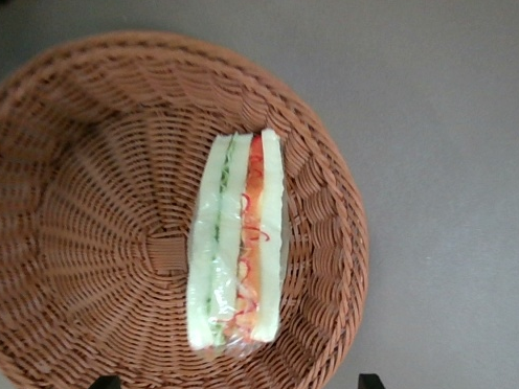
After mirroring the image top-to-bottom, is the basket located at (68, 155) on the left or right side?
Left

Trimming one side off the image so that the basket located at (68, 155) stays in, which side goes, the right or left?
Right

